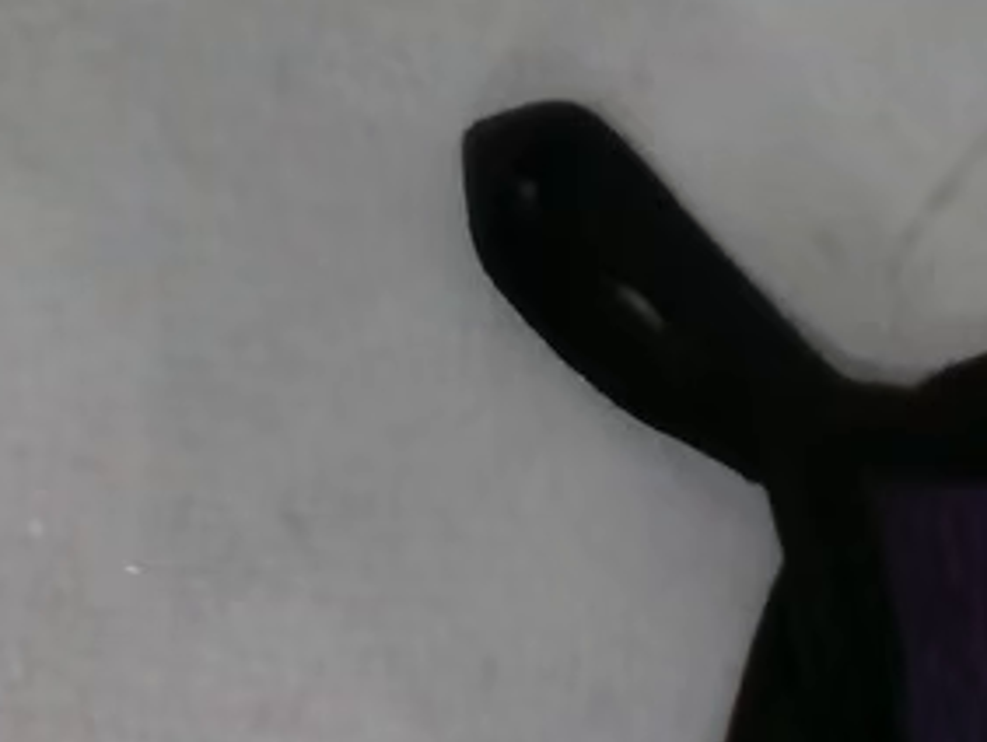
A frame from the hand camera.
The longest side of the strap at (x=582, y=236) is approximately 4.2 centimetres.
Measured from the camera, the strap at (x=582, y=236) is 19.4 centimetres away.
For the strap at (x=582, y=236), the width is 1.7 centimetres.
